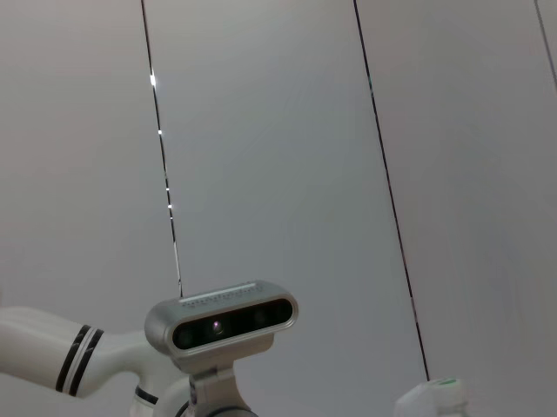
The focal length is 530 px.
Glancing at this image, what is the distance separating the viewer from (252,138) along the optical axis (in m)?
0.914

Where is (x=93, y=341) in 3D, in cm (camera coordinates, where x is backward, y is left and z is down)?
(-45.9, 16.5, 11.4)

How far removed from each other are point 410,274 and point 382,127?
0.894 ft

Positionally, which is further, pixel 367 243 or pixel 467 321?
pixel 367 243

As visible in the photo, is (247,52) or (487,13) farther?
(247,52)

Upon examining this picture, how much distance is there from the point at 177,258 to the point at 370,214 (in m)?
0.346

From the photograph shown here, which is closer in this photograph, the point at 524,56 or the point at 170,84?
the point at 524,56

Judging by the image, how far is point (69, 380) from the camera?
1.464ft

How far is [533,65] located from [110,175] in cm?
62.3

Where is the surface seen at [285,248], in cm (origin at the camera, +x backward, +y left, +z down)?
(-90.0, -0.2, 6.7)

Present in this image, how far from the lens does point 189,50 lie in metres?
0.906

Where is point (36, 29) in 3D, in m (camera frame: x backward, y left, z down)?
(-0.852, 0.397, -0.290)

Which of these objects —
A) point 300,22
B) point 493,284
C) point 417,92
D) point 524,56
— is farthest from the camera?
point 300,22

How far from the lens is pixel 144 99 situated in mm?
877

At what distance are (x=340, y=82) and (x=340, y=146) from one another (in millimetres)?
120

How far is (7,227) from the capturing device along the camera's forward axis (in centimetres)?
79.3

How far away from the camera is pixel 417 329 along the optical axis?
93.2cm

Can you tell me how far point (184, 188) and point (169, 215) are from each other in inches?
1.96

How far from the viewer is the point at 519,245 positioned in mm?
692

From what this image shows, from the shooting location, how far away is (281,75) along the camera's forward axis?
945mm

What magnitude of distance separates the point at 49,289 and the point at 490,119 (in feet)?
2.222

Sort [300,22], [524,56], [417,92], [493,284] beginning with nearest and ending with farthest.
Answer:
[524,56] < [493,284] < [417,92] < [300,22]

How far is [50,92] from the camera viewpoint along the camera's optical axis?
0.841m
